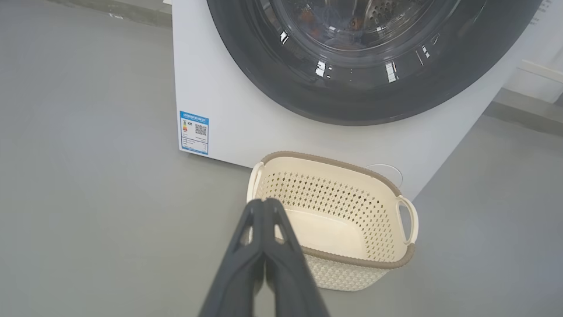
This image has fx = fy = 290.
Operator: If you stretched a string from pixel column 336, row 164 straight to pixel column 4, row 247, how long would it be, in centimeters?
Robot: Close to 58.6 centimeters.
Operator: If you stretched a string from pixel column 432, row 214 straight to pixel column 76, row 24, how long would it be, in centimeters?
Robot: Close to 142.4 centimeters.
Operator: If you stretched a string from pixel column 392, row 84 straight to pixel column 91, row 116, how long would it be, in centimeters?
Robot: Close to 70.3 centimeters.
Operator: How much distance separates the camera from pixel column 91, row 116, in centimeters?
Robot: About 70.5 centimeters.
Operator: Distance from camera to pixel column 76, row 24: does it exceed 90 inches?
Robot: no
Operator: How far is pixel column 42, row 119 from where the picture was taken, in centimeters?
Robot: Roughly 66.3 centimeters from the viewpoint.
